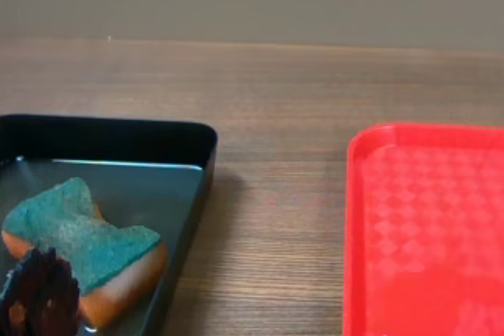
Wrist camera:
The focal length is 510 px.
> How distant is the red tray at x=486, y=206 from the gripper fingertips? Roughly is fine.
30 centimetres
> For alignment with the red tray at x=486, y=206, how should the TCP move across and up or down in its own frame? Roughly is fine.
12 centimetres to the right, 16 centimetres down
